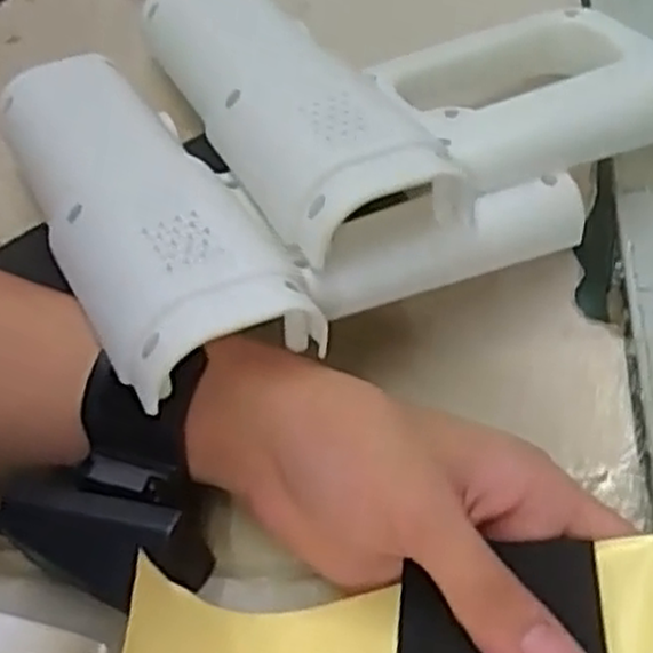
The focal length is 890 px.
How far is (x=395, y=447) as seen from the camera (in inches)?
11.04

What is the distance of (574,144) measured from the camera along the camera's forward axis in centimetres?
34.1

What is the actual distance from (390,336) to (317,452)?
0.304ft

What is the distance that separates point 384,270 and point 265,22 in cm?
14.8

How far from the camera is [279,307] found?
0.287m

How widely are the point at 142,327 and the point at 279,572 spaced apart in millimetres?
108

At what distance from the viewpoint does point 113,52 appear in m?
0.444

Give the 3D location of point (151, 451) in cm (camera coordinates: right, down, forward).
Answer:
(-5.9, 4.2, 31.8)

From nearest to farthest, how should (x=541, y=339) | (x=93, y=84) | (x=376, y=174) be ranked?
(x=376, y=174) < (x=541, y=339) < (x=93, y=84)

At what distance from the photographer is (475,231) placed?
0.334m

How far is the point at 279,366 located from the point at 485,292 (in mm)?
108

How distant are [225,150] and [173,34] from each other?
9.0 centimetres

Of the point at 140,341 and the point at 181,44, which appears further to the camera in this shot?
the point at 181,44

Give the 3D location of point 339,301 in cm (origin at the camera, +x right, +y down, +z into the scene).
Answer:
(0.5, -0.9, 31.5)

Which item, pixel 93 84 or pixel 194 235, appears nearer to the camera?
pixel 194 235

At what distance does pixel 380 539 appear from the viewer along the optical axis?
27.0 centimetres

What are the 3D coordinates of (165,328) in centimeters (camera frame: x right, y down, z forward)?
(-5.0, 0.0, 28.6)

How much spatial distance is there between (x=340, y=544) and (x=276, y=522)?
0.032 metres

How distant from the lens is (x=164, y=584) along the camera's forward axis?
289mm

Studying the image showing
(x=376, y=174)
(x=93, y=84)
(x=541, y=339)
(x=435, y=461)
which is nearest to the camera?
(x=435, y=461)

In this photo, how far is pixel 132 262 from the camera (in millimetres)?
312

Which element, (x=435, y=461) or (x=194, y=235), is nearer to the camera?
(x=435, y=461)

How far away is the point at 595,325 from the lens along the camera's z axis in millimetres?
356
